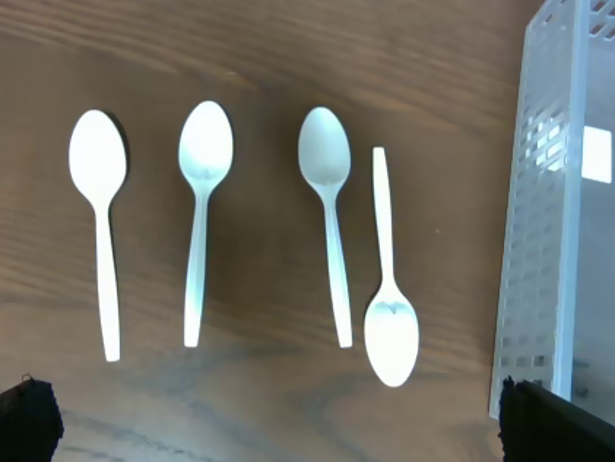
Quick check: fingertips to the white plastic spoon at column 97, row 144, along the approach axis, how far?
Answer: around 10 in
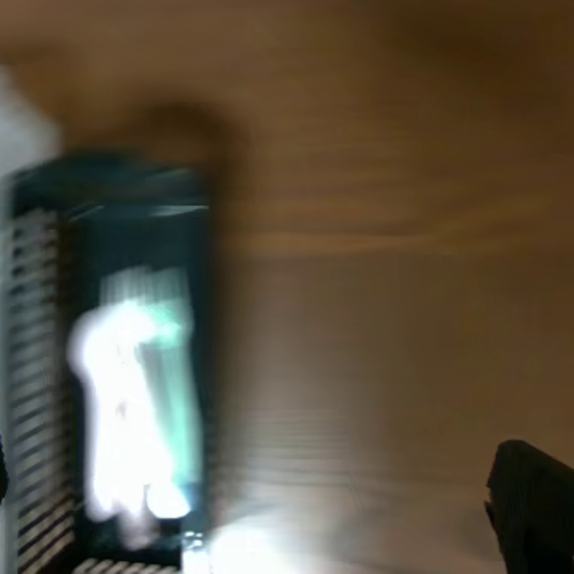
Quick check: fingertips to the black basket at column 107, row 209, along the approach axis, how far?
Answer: around 12 in
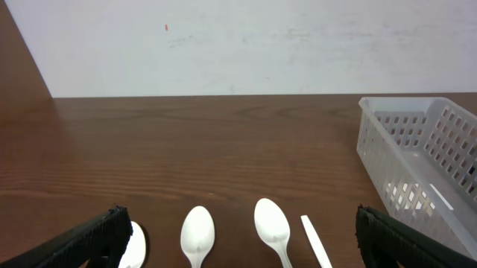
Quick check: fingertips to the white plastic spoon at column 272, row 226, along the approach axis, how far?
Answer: around 5 in
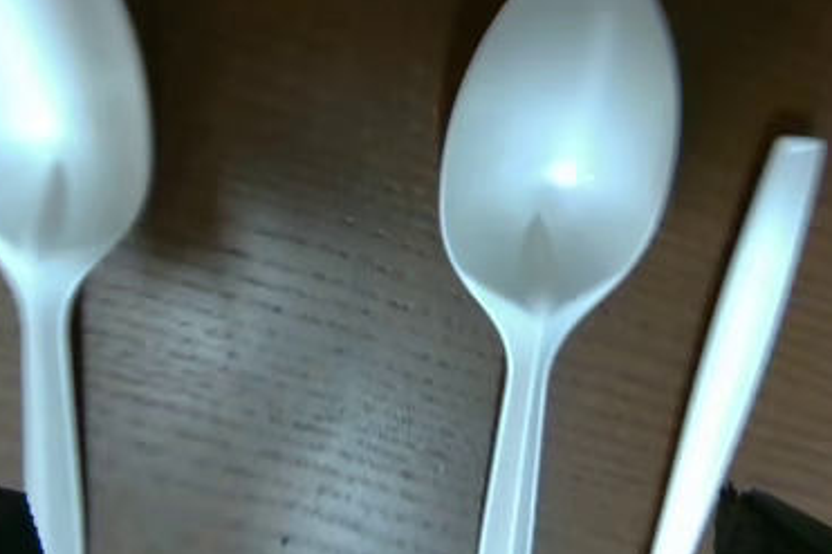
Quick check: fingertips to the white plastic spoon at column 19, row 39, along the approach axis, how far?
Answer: around 2 in
